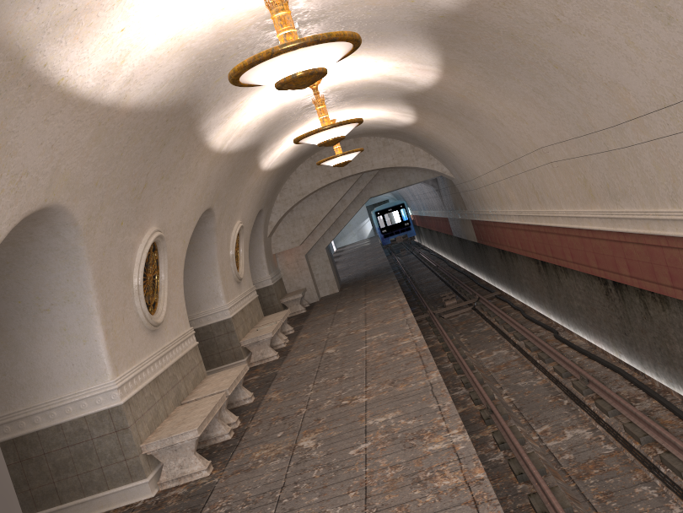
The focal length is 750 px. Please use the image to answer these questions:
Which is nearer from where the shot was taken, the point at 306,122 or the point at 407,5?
the point at 407,5

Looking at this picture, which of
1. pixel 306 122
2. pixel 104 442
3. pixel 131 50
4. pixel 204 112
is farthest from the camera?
pixel 306 122

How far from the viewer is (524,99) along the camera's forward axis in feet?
29.2

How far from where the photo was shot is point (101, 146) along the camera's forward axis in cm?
641

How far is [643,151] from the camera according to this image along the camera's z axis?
685cm

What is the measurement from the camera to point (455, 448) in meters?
6.11

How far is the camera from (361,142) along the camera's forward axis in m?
19.7

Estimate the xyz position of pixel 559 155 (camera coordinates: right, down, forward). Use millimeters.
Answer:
(2794, -1292, 9490)

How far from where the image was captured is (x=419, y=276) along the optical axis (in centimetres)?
3054

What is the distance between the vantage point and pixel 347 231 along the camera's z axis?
57.7 metres

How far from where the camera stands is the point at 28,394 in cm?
752

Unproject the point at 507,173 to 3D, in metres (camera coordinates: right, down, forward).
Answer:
(2.94, -1.47, 13.17)

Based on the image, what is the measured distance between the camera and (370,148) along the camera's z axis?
64.7 feet

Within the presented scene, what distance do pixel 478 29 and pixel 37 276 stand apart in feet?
15.9

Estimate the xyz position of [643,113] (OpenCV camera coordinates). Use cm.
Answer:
(261, -123, 635)

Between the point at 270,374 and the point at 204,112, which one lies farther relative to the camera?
the point at 270,374

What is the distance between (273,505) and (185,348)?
4343 mm

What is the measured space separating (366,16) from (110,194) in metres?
3.06

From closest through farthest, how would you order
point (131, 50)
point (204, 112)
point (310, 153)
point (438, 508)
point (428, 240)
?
point (438, 508), point (131, 50), point (204, 112), point (310, 153), point (428, 240)

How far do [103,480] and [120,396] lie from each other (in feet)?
2.82

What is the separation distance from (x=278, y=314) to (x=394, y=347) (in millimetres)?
5490

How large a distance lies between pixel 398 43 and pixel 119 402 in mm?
4981

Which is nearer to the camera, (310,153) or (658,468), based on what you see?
(658,468)
